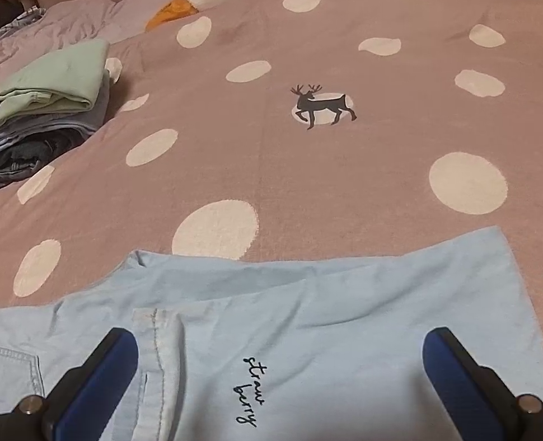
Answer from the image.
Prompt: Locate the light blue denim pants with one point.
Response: (284, 371)

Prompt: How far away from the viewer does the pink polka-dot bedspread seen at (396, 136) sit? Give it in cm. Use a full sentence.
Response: Looking through the camera, the pink polka-dot bedspread seen at (396, 136) is about 29.4 centimetres away.

